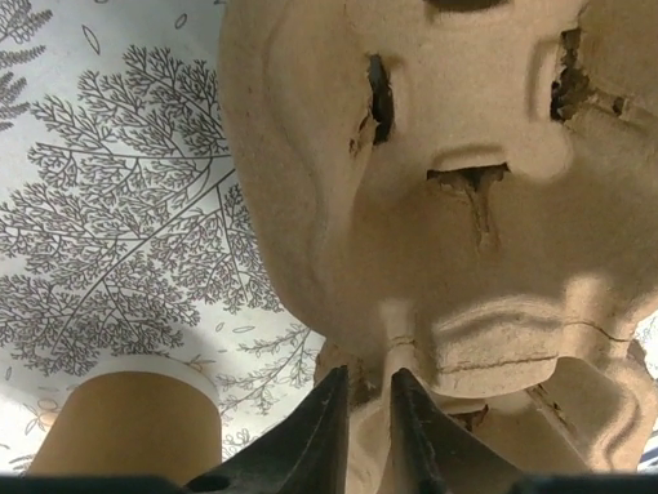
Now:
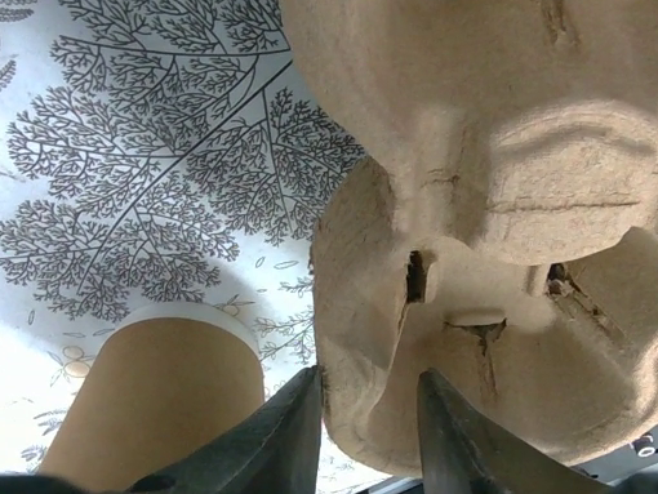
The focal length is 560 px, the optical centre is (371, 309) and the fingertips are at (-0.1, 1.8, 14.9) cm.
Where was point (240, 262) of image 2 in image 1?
[201, 327]
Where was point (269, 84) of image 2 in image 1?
[222, 181]
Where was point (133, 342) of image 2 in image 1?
[101, 399]
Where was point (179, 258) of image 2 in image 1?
[146, 324]
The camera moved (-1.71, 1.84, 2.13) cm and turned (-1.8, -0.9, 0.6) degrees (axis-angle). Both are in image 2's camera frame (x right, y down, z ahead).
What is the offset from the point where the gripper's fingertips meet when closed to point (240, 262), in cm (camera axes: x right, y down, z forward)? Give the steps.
In image 1: (201, 327)
Lens distortion: small
Corrected for the turn = (201, 327) rotated by (1.8, 0.9, -0.6) degrees = (211, 311)
Disparity in y = 311 - 262 = 49 px
Pixels from centre = 311 - 309 = 2 px
Depth = (focal length · move down - pixels from centre · move ahead) / disparity = (560 · 1.84 - 2 · 2.13) / 49 = (1030.4 - 4.26) / 49 = 1026.14 / 49 = 20.9 cm
Right of the camera = (x - centre x) · depth / focal length = (240 - 371) · 20.9 / 560 = -4.9 cm
Down from the camera = (y - centre y) · depth / focal length = (262 - 309) · 20.9 / 560 = -1.8 cm
Offset = (right, down, depth) - fingertips = (-4.9, -1.8, 20.9) - (-0.1, 1.8, 14.9) = (-4.8, -3.6, 6.0) cm
If I closed now, would that point be between the fingertips? no
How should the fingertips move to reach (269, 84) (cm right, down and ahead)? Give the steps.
In image 1: (222, 181)
Lens distortion: small
Corrected for the turn = (222, 181) rotated by (1.8, 0.9, -0.6) degrees = (229, 164)
Disparity in y = 164 - 84 = 80 px
Pixels from centre = 164 - 309 = -145 px
Depth = (focal length · move down - pixels from centre · move ahead) / disparity = (560 · 1.84 - (-145) · 2.13) / 80 = (1030.4 - (-308.85)) / 80 = 1339.25 / 80 = 16.7 cm
Right of the camera = (x - centre x) · depth / focal length = (269 - 371) · 16.7 / 560 = -3.0 cm
Down from the camera = (y - centre y) · depth / focal length = (84 - 309) · 16.7 / 560 = -6.7 cm
Offset = (right, down, depth) - fingertips = (-3.0, -6.7, 16.7) - (-0.1, 1.8, 14.9) = (-2.9, -8.5, 1.8) cm
If I closed now, would that point be between the fingertips? no
